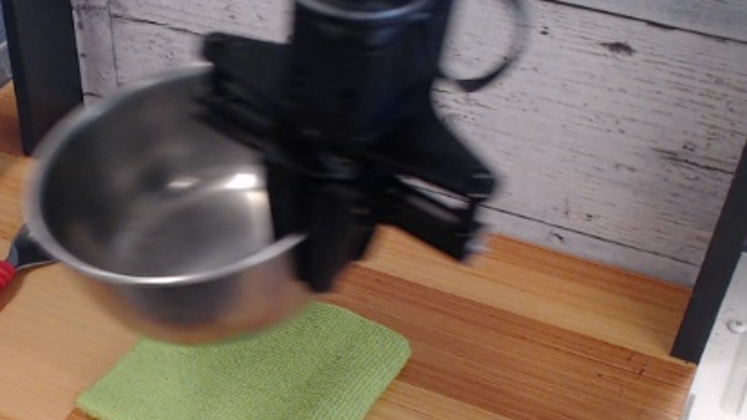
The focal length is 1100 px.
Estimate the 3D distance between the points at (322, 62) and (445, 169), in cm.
4.5
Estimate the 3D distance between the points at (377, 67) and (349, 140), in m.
0.024
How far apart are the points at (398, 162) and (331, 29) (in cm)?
4.2
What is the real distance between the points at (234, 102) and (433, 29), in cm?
6.8
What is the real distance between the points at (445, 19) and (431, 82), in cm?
2.1
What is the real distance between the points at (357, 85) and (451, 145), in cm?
3.5
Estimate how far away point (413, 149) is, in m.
0.312
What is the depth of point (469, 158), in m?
0.311
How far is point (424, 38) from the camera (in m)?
0.311
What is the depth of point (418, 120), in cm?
32.0
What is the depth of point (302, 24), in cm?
29.7
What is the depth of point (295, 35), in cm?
30.1
